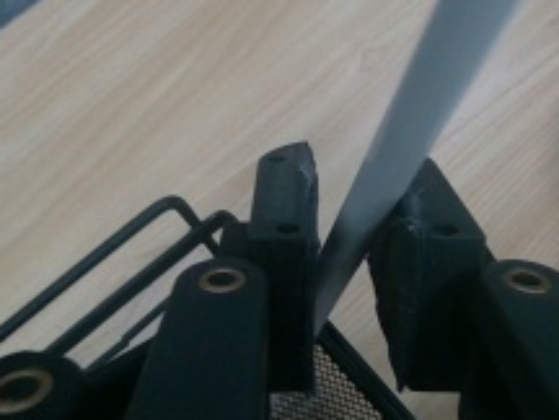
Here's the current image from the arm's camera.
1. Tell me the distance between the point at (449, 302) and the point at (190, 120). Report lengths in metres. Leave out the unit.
0.244
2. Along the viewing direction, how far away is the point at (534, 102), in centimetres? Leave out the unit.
27.5
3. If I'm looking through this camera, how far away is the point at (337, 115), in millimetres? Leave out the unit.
290
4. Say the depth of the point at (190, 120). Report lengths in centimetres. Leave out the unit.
30.4
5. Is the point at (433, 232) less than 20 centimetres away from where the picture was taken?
yes
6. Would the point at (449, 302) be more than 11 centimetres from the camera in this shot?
no
